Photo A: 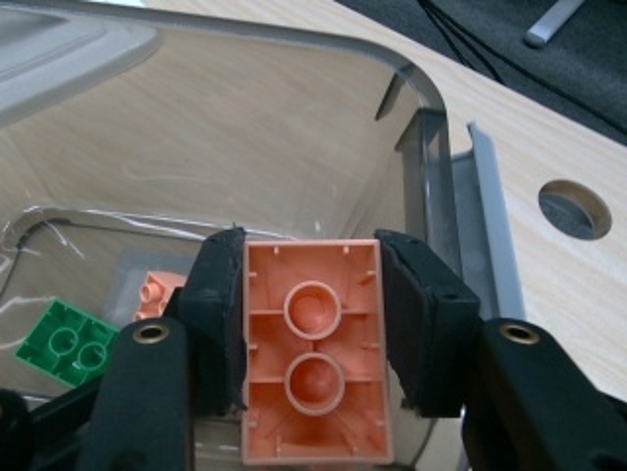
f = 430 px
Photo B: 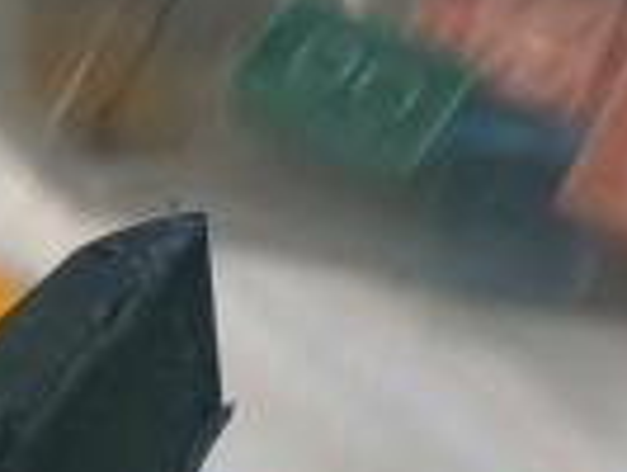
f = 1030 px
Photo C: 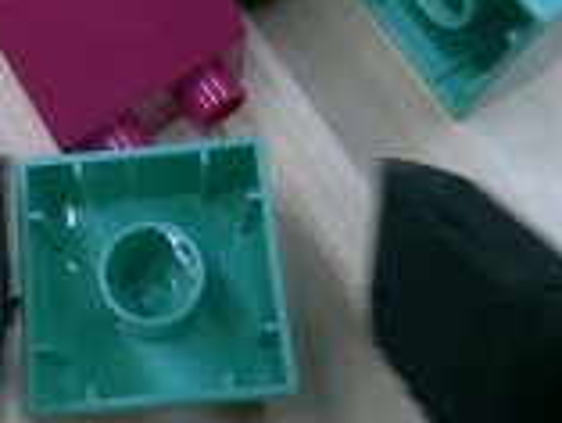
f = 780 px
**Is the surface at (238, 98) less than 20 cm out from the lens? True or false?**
True

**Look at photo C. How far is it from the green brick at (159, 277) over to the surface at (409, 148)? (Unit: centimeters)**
About 4.6 cm

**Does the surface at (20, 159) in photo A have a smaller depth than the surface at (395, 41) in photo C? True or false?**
False

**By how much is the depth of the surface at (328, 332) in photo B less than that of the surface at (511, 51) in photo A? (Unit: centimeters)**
124.1 cm

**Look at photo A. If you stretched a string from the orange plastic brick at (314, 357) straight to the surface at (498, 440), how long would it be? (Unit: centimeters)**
About 3.6 cm

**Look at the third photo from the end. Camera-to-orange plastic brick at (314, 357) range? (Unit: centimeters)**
About 8.9 cm

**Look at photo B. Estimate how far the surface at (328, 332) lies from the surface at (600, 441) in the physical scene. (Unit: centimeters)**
About 6.4 cm

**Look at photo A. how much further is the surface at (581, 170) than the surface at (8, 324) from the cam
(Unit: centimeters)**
About 11.7 cm

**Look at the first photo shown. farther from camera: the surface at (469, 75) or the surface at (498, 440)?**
The surface at (469, 75)

